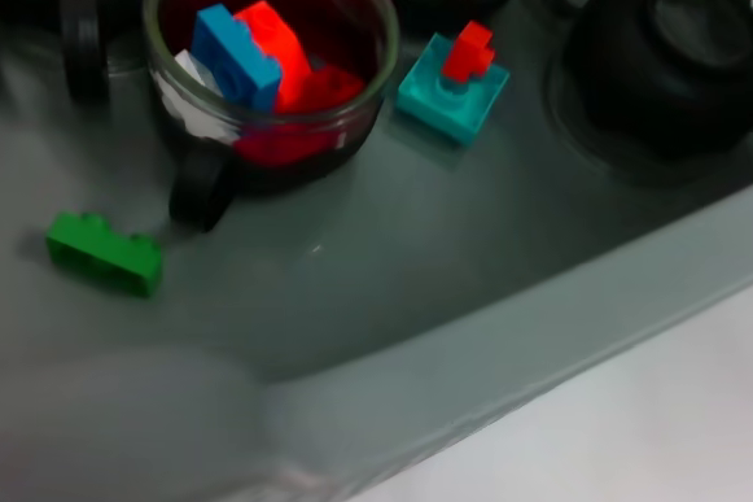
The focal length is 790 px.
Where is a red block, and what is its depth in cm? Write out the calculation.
Location: (469, 60)
Edges: (459, 80), (485, 28)
Apparent span = sqrt((485 - 459)^2 + (80 - 28)^2) = 58 px
Actual span ≈ 2.0 cm
Distance = focal length * actual span / apparent span = 790 * 2.0 / 58 = 27.2 cm
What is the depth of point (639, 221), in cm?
28.7
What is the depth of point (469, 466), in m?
0.239
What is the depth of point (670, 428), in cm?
25.8
